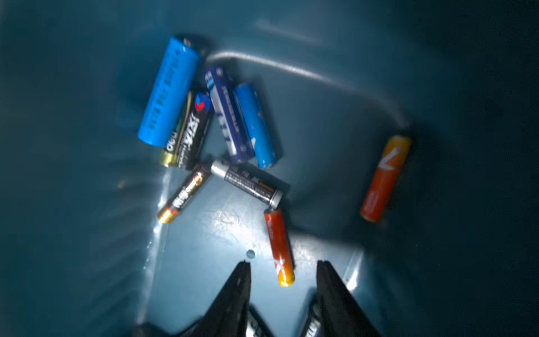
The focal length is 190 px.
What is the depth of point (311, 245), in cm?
11.4
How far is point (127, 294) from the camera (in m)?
0.124
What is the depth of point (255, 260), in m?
0.120
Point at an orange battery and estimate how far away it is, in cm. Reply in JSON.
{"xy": [397, 148], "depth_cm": 9.4}
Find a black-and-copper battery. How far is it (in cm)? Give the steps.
Location: (197, 178)
Edge pixels: (160, 222), (207, 167)
Apparent size = sqrt((207 - 160)^2 + (222 - 167)^2) = 72 px
True size: about 4.4 cm
Depth = focal length * true size / apparent size = 190 * 4.4 / 72 = 11.6 cm
